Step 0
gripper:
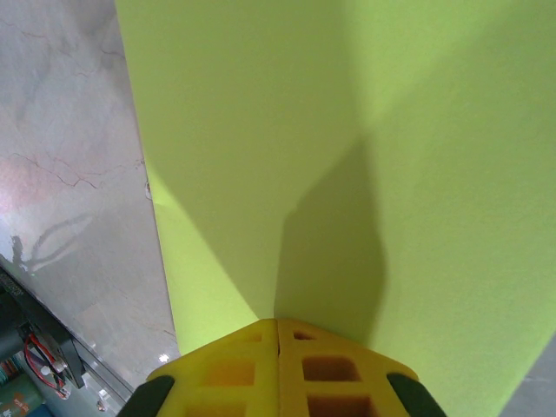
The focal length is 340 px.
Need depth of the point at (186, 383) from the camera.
~6.1 centimeters

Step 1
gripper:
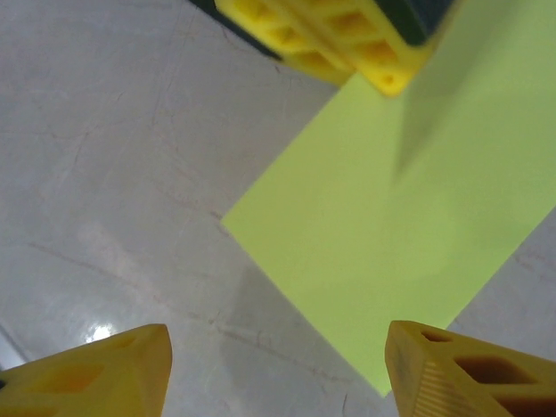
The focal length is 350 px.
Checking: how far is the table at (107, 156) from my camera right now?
~14.5 centimeters

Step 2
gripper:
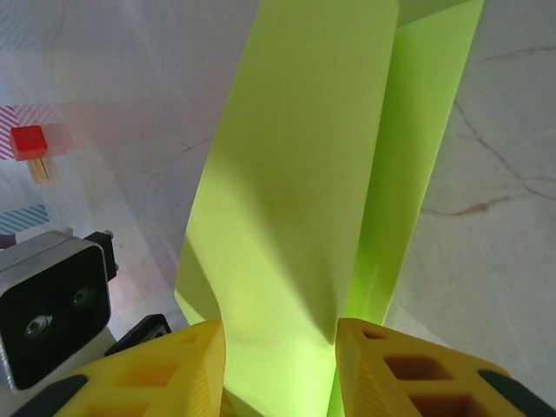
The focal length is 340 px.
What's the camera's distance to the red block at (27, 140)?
~40.8 centimeters

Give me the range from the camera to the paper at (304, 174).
~8.1 centimeters

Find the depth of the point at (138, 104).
~19.3 centimeters

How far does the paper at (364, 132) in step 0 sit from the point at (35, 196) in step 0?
~18.4 centimeters

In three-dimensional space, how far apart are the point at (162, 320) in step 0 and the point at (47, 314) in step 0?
~20.9 centimeters

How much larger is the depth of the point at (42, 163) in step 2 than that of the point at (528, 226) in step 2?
~39.7 centimeters

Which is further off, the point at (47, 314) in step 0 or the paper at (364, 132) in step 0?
the point at (47, 314) in step 0

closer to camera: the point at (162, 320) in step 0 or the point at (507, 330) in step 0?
the point at (507, 330) in step 0

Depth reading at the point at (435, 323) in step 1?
~12.5 centimeters

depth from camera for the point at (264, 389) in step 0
~5.9 centimeters

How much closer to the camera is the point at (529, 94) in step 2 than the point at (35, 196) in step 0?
11.2 centimeters

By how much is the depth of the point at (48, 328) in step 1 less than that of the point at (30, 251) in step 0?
9.5 centimeters

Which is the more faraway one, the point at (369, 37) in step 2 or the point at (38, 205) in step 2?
the point at (38, 205) in step 2

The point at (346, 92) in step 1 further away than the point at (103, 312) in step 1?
no

